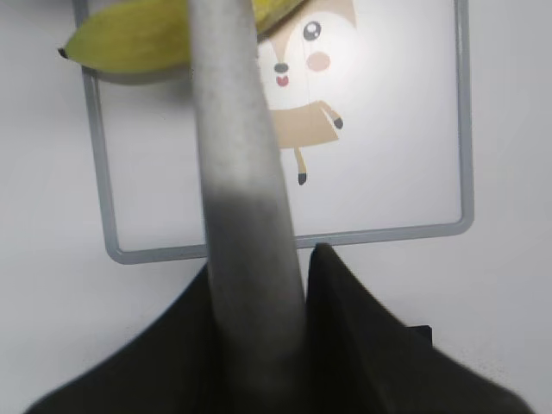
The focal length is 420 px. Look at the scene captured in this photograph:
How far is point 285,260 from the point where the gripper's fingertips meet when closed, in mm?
35

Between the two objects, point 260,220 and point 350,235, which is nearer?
point 260,220

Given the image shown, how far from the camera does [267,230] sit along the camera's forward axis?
0.086 metres

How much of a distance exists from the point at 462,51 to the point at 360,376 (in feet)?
0.757

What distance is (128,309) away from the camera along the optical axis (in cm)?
26.8

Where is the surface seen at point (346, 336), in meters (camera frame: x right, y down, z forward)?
(0.012, 0.026, 0.075)

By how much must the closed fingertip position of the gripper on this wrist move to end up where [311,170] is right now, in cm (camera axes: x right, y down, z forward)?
(2.2, -3.8, 13.2)

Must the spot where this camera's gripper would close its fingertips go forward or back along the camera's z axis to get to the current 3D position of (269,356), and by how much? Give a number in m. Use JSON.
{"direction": "back", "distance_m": 0.036}

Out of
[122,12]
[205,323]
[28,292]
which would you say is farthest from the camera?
[28,292]

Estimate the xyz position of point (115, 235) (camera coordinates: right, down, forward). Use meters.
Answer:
(-0.099, 0.027, 0.259)

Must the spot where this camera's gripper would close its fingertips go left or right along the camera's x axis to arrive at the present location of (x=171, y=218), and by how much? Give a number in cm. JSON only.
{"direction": "left", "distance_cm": 6.3}

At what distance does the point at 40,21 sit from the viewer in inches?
9.67

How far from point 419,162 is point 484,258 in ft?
0.240

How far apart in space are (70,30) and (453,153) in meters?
0.234

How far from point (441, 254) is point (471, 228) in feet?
0.079

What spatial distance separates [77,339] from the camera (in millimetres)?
270

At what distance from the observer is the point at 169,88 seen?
9.70 inches

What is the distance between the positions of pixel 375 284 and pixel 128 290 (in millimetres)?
155

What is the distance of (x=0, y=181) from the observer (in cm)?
25.7

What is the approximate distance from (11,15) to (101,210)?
0.123 meters

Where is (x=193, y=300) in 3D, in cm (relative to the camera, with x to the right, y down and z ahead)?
(-1.7, 2.3, 8.8)

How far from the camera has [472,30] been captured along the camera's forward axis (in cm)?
24.4

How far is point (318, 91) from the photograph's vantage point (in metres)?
0.247

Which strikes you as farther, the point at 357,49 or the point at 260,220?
the point at 357,49

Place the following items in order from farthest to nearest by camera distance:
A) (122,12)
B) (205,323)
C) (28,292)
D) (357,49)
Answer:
(28,292)
(357,49)
(122,12)
(205,323)

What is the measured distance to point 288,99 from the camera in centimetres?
24.7

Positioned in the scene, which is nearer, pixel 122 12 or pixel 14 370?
pixel 122 12
